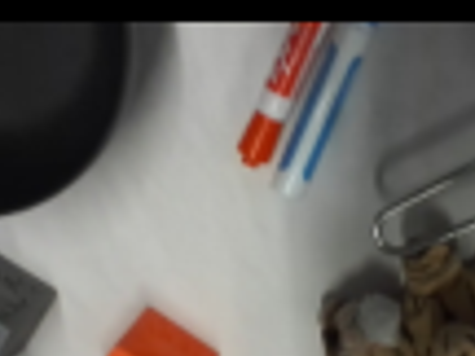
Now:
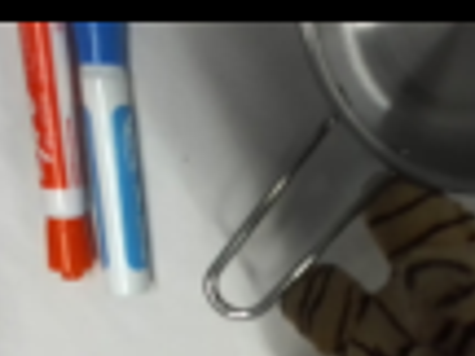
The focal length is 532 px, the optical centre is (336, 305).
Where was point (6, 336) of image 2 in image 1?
[164, 187]
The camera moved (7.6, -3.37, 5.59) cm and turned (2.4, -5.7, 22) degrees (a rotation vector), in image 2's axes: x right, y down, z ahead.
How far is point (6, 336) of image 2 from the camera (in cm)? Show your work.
Same point in image 1: (164, 187)
Lens distortion: small
Without the rotation = (164, 187) rotated by (-2.4, 5.7, -22) degrees = (194, 273)
Parallax in x = 194 - 6 = 188 px
Pixels from centre = 194 - 336 = -142 px
Depth = (focal length × move right - pixels from centre × move ahead) / parallax = (532 × 7.6 - (-142) × 5.59) / 188 = (4043.2 - (-793.78)) / 188 = 4836.98 / 188 = 25.7 cm
